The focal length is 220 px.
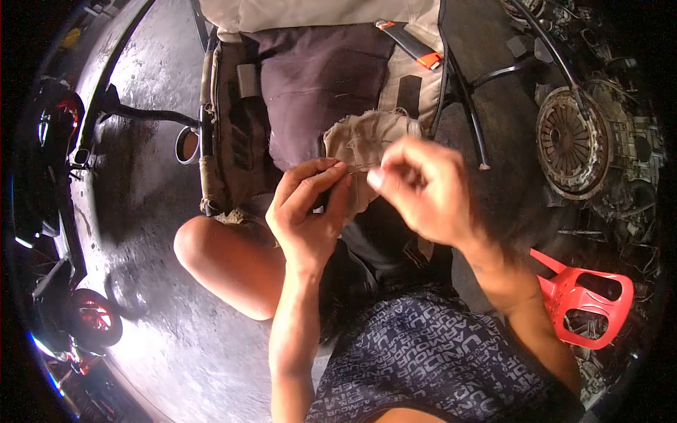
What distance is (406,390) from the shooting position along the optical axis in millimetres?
173

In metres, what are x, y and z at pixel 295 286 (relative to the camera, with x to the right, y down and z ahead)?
(-0.059, 0.087, 0.257)

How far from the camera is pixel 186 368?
0.828 metres

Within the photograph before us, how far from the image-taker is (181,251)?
0.820ft

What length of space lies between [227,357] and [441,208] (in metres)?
1.217

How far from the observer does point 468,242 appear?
18.9 centimetres

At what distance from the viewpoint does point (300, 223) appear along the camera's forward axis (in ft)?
0.673

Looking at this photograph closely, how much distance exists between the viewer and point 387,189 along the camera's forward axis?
198 millimetres

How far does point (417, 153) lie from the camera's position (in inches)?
7.09

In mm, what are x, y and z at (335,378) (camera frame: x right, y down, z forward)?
(-10, 224, 239)

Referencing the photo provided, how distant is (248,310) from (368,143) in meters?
0.308

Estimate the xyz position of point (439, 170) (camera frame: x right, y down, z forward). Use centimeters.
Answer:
(8.4, -4.0, 17.1)

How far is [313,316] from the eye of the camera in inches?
11.18

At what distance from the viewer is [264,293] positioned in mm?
295
